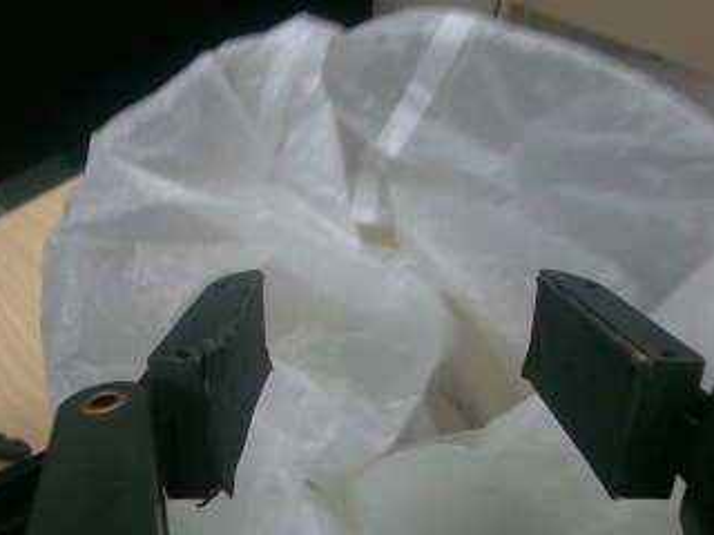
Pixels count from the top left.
Is the bag at (507, 168) farther from the camera than the surface at (703, 56), or is it the other way around? Reply in plain English. -> Given the bag at (507, 168) and the surface at (703, 56), the farther one from the lens is the surface at (703, 56).
Is the surface at (532, 146) farther from the camera than the surface at (692, 203), or is it the other way around? Reply in plain English. -> Given the surface at (532, 146) and the surface at (692, 203), the farther one from the lens is the surface at (532, 146).
Is the surface at (201, 32) farther from the camera than the surface at (637, 183), or is it the other way around? Reply in plain English. -> Given the surface at (201, 32) and the surface at (637, 183), the farther one from the lens is the surface at (201, 32).
Is the surface at (567, 197) farther from the camera than the surface at (45, 81), or is it the other way around? Reply in plain English. -> Given the surface at (567, 197) and the surface at (45, 81), the farther one from the lens is the surface at (45, 81).
